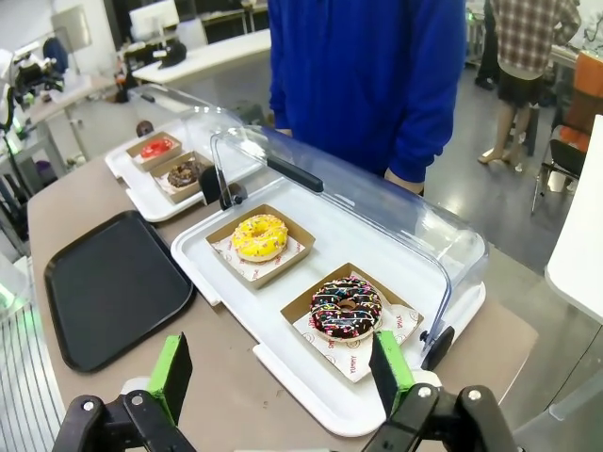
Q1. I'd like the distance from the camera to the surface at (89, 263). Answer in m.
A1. 0.596m from the camera.

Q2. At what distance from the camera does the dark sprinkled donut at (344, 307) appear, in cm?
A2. Roughly 43.0cm.

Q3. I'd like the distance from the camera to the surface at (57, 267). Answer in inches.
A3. I'd estimate 23.5in.

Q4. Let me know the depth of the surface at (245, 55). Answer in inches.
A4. About 67.4in.

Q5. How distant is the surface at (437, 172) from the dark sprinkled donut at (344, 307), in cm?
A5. Best guess: 198.7cm.

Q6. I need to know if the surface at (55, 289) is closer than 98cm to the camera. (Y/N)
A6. Y.

